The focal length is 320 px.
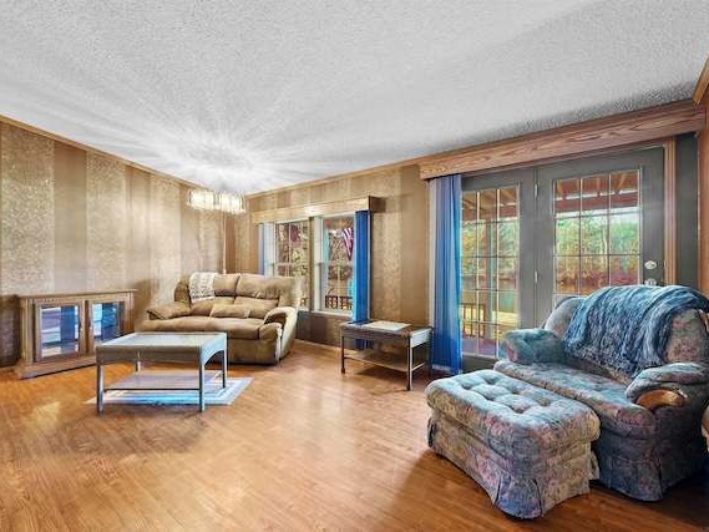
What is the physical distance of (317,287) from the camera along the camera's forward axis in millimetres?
4968

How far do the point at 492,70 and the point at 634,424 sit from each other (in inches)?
89.4

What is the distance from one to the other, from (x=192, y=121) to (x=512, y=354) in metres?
3.48

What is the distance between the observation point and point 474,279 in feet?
11.9

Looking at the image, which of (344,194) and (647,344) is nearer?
(647,344)

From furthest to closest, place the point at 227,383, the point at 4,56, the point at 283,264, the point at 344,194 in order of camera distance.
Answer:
the point at 283,264
the point at 344,194
the point at 227,383
the point at 4,56

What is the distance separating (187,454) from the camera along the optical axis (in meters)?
2.07

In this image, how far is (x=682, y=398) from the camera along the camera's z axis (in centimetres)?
157

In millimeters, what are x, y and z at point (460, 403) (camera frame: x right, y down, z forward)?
(623, 805, 1884)

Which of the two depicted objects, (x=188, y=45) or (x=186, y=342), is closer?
(x=188, y=45)

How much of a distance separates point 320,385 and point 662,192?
3.44 metres

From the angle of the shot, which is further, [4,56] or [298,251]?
[298,251]

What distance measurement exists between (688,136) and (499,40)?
1877 mm

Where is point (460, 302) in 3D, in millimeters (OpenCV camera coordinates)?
(1194, 407, 3613)

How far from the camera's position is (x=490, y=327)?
3505 mm

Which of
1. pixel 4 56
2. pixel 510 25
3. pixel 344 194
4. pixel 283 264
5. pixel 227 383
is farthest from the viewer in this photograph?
pixel 283 264

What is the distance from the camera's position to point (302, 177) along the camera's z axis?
471cm

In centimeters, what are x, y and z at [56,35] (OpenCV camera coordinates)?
(-186, -144, 201)

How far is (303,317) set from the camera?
5065 mm

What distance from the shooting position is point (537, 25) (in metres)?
1.79

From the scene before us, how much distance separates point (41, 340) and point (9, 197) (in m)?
1.60

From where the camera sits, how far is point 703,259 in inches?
92.9

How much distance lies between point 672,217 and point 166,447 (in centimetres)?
410
